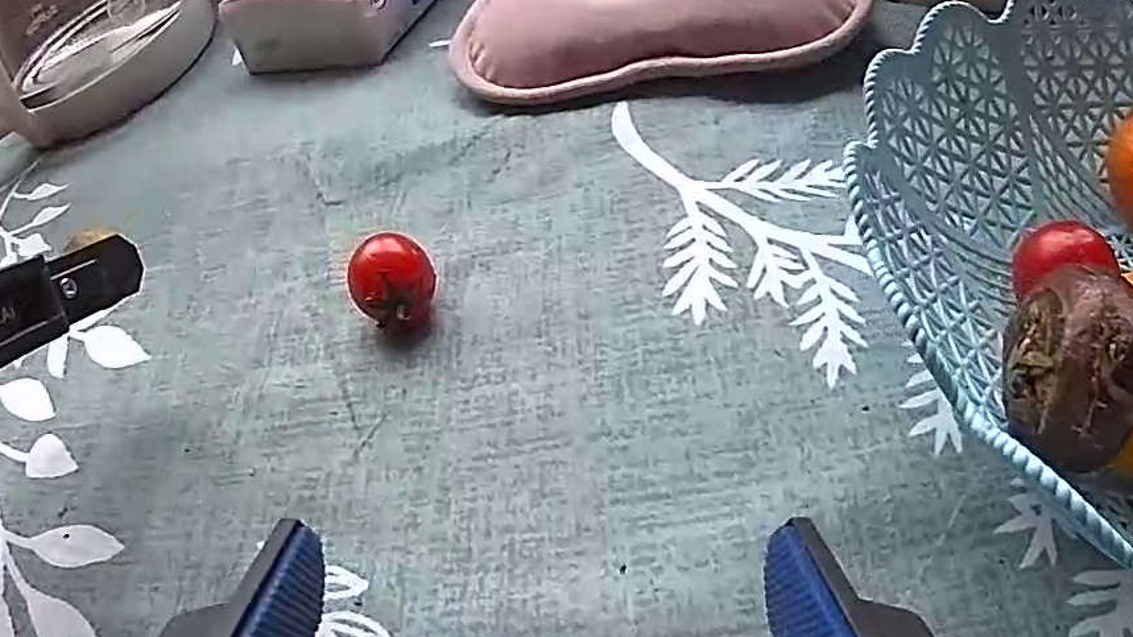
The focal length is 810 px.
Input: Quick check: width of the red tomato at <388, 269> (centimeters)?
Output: 2.6
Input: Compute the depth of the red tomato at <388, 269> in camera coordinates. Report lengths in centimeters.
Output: 22.9
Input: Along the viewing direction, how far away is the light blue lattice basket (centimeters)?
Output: 20.3
